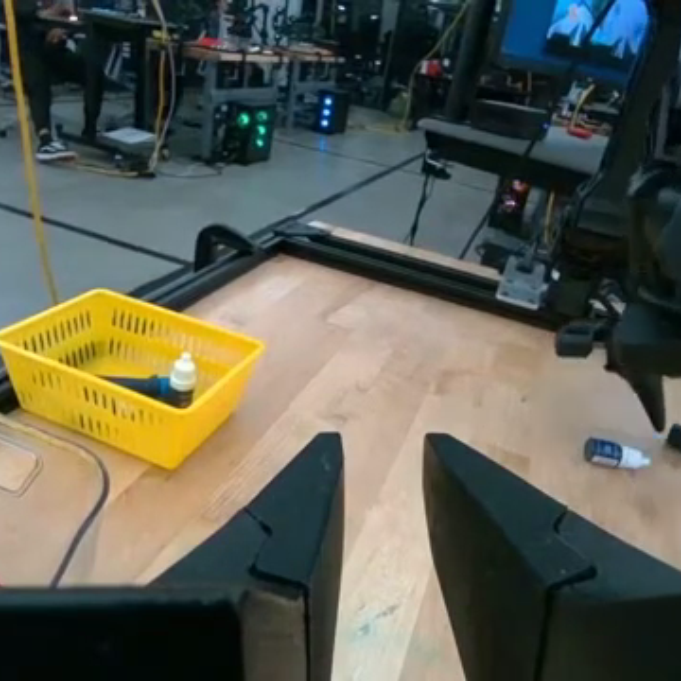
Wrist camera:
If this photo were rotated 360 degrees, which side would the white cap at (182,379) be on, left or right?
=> left
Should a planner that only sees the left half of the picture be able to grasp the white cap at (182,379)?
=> yes
